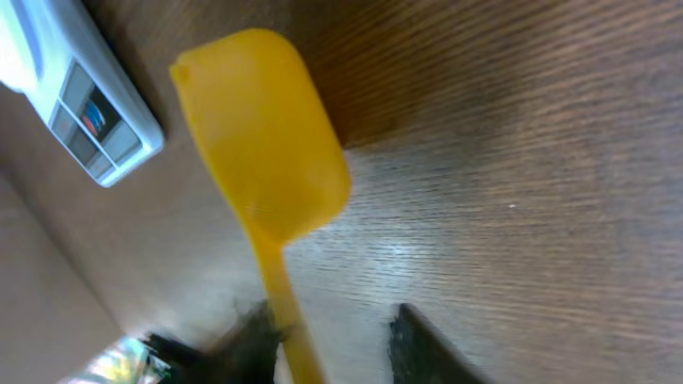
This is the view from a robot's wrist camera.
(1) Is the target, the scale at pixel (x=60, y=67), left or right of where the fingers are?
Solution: Left
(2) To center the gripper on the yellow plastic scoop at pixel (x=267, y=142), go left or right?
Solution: Left
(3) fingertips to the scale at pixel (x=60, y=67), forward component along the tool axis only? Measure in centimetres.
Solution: 15.0 cm
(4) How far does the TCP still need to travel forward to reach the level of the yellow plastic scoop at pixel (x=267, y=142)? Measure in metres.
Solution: 0.015 m
